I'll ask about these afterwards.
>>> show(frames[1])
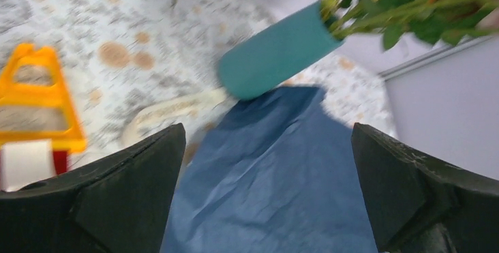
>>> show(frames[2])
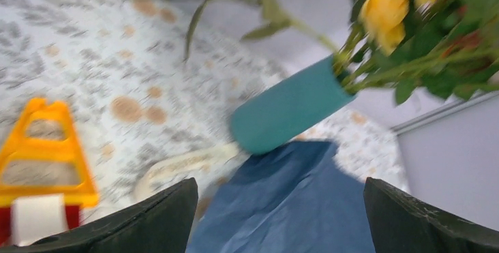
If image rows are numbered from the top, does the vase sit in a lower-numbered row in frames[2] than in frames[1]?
No

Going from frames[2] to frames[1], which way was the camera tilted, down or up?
Down

